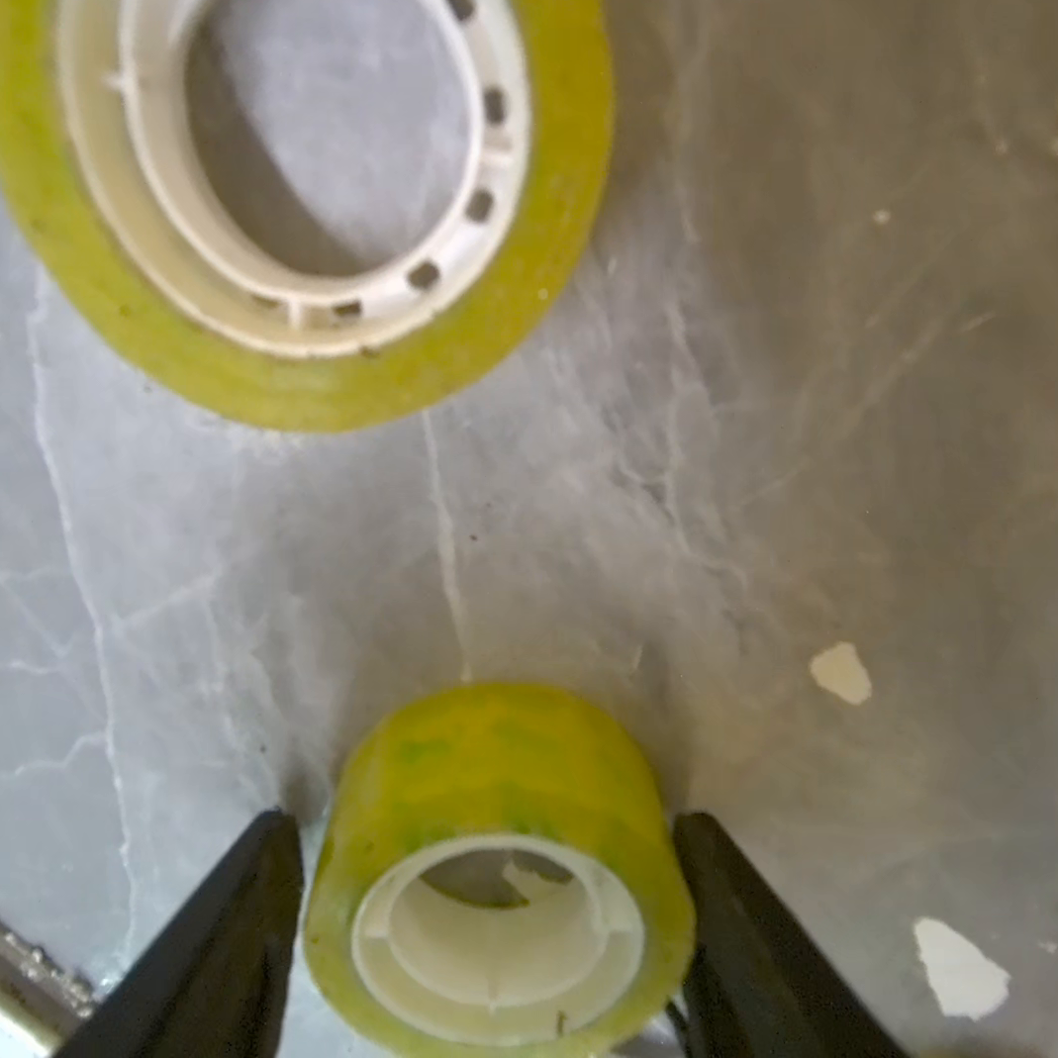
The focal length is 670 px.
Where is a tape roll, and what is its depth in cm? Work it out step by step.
Position in the image: (542, 796)
Opposite edges: (316, 871), (679, 871)
Size in the image = 679 - 316 = 363 px
Real size ≈ 4.3 cm
Depth = focal length × real size / size in the image = 670 × 4.3 / 363 = 7.9 cm
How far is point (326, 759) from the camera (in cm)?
9.3
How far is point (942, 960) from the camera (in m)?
0.107
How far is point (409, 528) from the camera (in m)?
0.081
